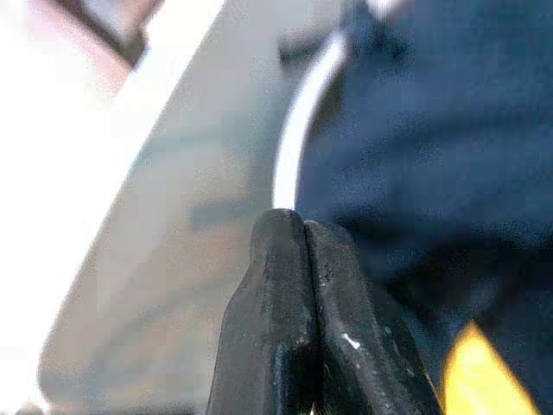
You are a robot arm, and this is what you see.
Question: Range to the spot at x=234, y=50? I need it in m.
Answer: 0.204 meters.

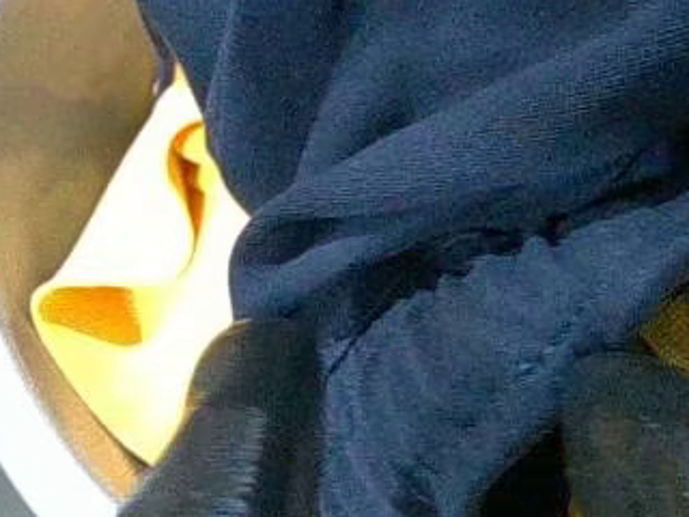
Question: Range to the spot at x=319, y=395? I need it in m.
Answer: 0.095 meters.

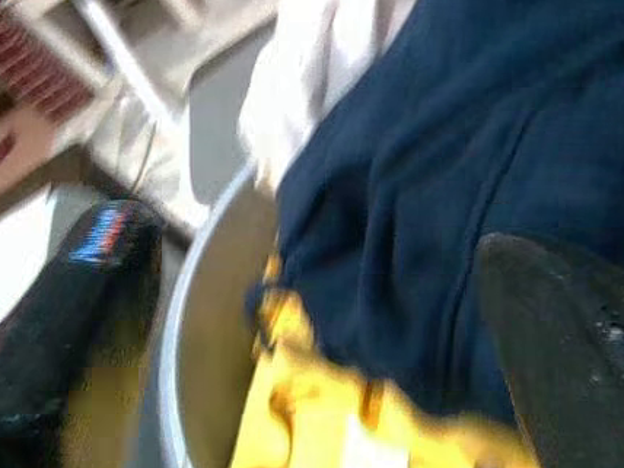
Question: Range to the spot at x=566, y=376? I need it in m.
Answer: 0.077 meters.

